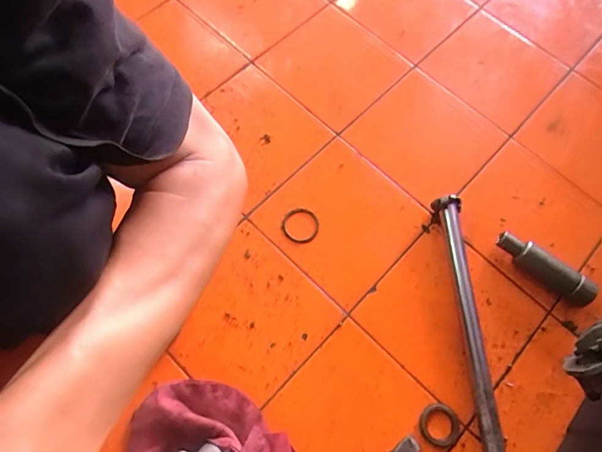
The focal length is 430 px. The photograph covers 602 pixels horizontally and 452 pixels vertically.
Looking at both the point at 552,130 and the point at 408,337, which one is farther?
the point at 552,130

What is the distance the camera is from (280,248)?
607mm

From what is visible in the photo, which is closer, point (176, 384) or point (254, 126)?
point (176, 384)

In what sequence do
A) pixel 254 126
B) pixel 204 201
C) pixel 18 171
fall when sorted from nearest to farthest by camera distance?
1. pixel 18 171
2. pixel 204 201
3. pixel 254 126

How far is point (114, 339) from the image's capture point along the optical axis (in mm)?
213

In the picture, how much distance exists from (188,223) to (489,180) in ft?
1.768

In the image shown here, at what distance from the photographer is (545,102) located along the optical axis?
2.462 feet

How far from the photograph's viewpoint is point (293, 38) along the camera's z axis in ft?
2.527

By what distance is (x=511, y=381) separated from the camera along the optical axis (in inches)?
22.09

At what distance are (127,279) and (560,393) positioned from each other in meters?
0.579

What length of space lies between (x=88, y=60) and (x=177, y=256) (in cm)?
11.5

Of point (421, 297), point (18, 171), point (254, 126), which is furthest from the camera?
point (254, 126)

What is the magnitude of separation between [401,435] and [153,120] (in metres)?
0.474

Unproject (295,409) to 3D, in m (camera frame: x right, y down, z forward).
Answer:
(-0.007, 0.230, 0.535)

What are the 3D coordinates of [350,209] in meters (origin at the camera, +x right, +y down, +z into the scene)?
(0.073, -0.025, 0.627)

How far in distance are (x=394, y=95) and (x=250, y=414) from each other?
55.4cm

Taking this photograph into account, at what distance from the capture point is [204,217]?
272 mm

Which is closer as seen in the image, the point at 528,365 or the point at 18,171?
the point at 18,171

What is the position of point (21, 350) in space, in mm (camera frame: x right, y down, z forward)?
(-328, 146, 500)

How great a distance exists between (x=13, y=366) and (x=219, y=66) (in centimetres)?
53.1

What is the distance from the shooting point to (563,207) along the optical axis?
65.2 centimetres

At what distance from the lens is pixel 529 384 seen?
1.842 ft

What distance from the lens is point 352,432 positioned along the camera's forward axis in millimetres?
524
